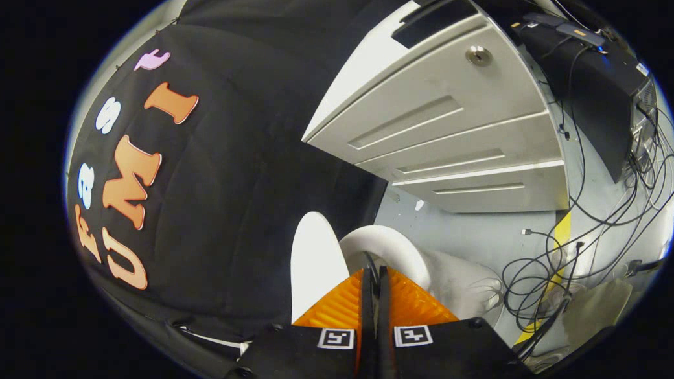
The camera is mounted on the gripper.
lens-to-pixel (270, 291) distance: 113.2 centimetres
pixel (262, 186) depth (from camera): 110.2 centimetres
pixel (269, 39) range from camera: 92.2 centimetres
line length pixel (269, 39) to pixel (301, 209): 127.1 centimetres
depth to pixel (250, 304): 104.0 centimetres
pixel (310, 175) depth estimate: 127.4 centimetres
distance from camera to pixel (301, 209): 125.2 centimetres
